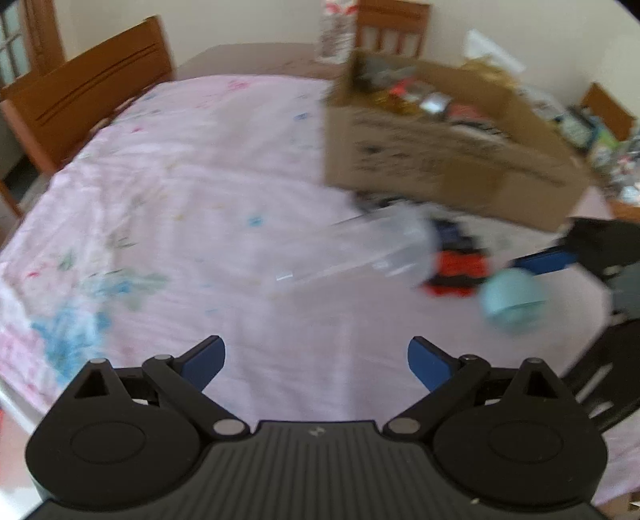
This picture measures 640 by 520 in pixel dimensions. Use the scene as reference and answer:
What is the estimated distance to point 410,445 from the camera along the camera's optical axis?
0.05 metres

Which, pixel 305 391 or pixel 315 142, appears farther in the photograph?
pixel 315 142

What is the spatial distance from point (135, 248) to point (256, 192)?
112 mm

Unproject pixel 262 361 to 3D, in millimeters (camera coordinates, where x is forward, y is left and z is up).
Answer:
(166, 31, -54)

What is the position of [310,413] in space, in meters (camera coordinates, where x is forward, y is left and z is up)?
(0.150, 0.003, -0.080)

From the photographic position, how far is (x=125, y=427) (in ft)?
0.17

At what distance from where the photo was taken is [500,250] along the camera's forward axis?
222mm

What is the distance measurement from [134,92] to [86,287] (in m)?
0.49

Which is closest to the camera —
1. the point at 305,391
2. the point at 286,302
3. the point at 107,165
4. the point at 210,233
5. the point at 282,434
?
the point at 282,434

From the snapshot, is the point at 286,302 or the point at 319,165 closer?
the point at 286,302

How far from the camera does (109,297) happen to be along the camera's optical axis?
17.9 cm

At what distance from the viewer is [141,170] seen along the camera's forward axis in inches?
10.11

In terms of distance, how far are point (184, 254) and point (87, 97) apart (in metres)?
0.45

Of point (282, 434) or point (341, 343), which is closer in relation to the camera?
point (282, 434)

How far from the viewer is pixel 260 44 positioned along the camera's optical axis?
556 millimetres

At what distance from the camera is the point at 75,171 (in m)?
0.26

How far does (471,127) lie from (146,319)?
0.39m

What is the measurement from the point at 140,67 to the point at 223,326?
0.59m

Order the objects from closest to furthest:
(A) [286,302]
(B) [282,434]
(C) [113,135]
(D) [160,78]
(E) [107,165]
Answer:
1. (B) [282,434]
2. (A) [286,302]
3. (E) [107,165]
4. (C) [113,135]
5. (D) [160,78]

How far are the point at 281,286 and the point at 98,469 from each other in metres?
0.16

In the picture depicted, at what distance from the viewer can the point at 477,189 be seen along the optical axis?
0.22 m

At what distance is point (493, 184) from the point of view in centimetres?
20.8

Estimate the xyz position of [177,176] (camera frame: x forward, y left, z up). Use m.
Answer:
(0.250, 0.131, 0.087)
